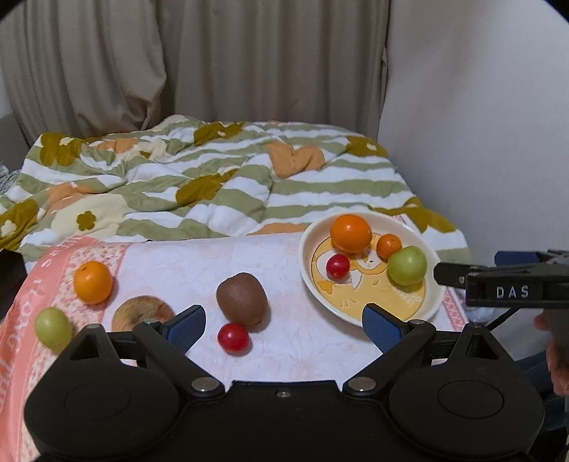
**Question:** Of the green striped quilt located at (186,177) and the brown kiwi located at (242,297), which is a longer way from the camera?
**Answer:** Probably the green striped quilt.

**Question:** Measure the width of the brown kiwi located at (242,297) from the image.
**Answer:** Maybe 5.1 centimetres.

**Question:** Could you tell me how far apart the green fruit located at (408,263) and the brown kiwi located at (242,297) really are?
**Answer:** About 20.2 centimetres.

